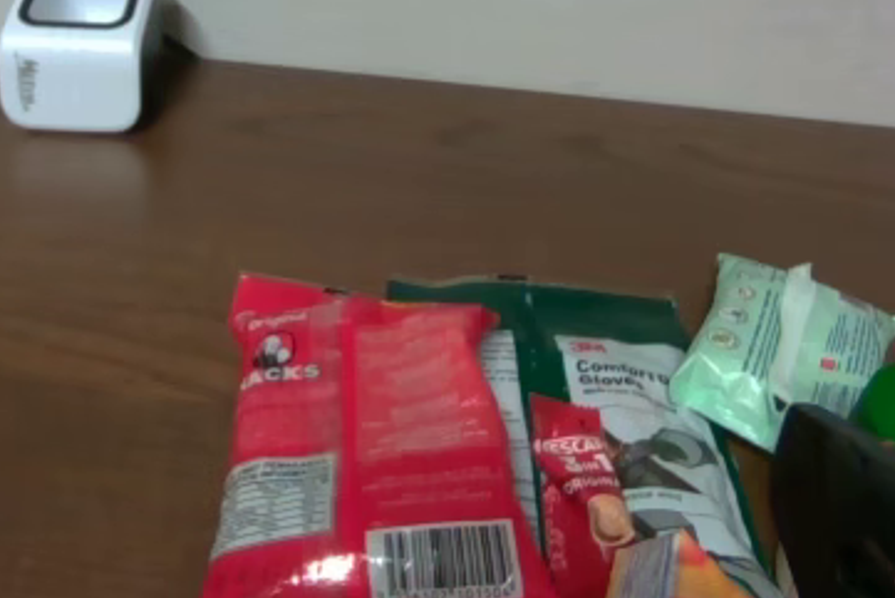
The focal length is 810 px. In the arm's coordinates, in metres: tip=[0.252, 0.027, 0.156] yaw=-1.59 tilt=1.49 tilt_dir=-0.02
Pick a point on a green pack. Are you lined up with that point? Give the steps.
Green pack: pixel (794, 341)
Spot straight below the gripper: below the image
Error right in the image ≈ 0.190 m
Error up in the image ≈ 0.201 m
Image right, in the arm's axes = (cos(yaw), sin(yaw)) = (cos(-1.59), sin(-1.59)) = (-0.019, -1.000)
Image up, in the arm's axes = (-sin(yaw), cos(yaw)) = (1.000, -0.019)
Move = error right × image right + error up × image up = 0.190 × (-0.019, -1.000) + 0.201 × (1.000, -0.019) = (0.197, -0.194) m
Goal = tip + move = (0.252, 0.027) + (0.197, -0.194) = (0.449, -0.167) m
Distance to move = √(0.197² + (-0.194)²) = 0.276 m
Lined up (within 0.02 m)? 0.276 ≥ 0.02, so no
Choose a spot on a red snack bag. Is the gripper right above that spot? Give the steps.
Red snack bag: pixel (586, 517)
Spot straight below the gripper: below the image
Error right in the image ≈ 0.080 m
Error up in the image ≈ 0.112 m
Image right, in the arm's axes = (cos(yaw), sin(yaw)) = (cos(-1.59), sin(-1.59)) = (-0.019, -1.000)
Image up, in the arm's axes = (-sin(yaw), cos(yaw)) = (1.000, -0.019)
Move = error right × image right + error up × image up = 0.080 × (-0.019, -1.000) + 0.112 × (1.000, -0.019) = (0.110, -0.082) m
Goal = tip + move = (0.252, 0.027) + (0.110, -0.082) = (0.362, -0.055) m
Distance to move = √(0.110² + (-0.082)²) = 0.137 m
Lined up (within 0.02 m)? 0.137 ≥ 0.02, so no
